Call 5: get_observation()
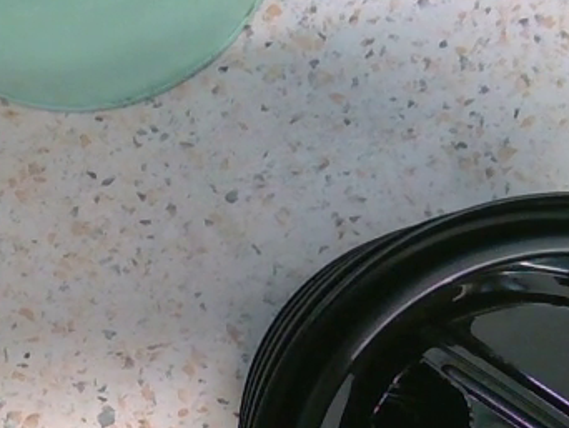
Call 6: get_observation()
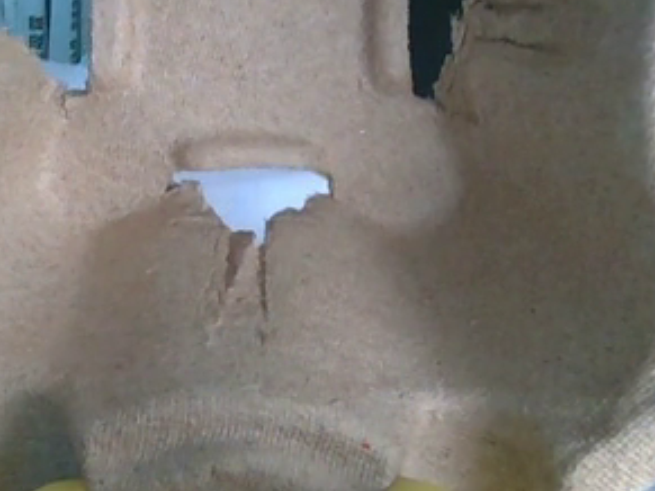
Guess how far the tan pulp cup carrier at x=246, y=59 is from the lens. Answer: 11.1 centimeters
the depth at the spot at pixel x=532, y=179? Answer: 9.5 centimeters
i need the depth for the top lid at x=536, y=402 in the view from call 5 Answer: 10.5 centimeters
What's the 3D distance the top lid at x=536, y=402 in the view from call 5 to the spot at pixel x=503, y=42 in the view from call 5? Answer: 10.1 centimeters
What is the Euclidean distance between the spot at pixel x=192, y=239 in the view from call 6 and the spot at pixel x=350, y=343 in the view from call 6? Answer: 2.4 centimeters
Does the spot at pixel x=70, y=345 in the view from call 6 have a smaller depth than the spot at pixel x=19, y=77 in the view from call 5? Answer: yes
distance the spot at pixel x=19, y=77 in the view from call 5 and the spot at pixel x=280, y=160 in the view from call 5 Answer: 6.4 centimeters
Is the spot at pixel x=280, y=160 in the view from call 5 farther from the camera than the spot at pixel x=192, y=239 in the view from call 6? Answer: yes
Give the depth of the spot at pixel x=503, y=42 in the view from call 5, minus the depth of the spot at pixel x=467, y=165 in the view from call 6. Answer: 6.7 centimeters
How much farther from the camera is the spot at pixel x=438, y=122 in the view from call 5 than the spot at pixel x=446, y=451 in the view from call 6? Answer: 7.5 centimeters
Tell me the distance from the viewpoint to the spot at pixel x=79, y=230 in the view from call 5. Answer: 16.3 centimeters
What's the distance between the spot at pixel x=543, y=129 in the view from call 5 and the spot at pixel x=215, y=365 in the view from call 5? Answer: 10.2 centimeters
